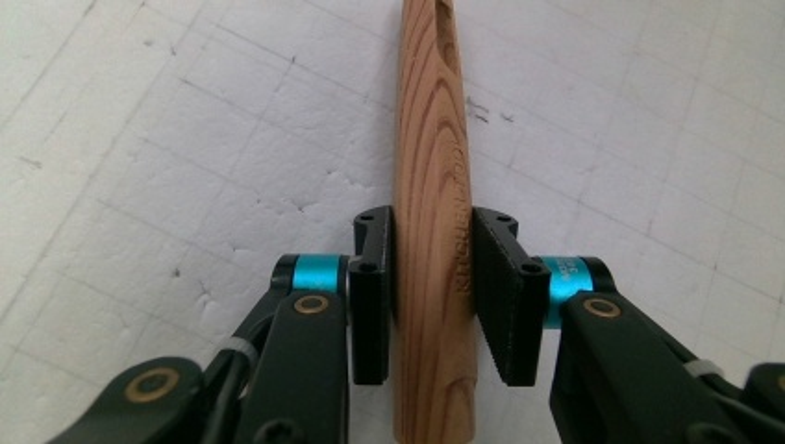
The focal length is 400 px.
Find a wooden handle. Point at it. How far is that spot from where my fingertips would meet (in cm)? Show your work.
Where the fingertips would meet: at (427, 248), depth ≈ 11.4 cm
Wooden handle: at (437, 337), depth ≈ 7.6 cm
Forward = object depth - fingertip depth = 7.6 - 11.4 = -3.8 cm
Right of the fingertips ≈ -0.1 cm
Down from the fingertips ≈ 1.5 cm
Straight-line distance = √(forward² + right² + down²) = √((-3.8)² + (-0.1)² + 1.5²) = 4.1 cm
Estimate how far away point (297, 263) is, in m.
0.076
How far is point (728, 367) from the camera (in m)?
0.118
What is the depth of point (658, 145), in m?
0.127
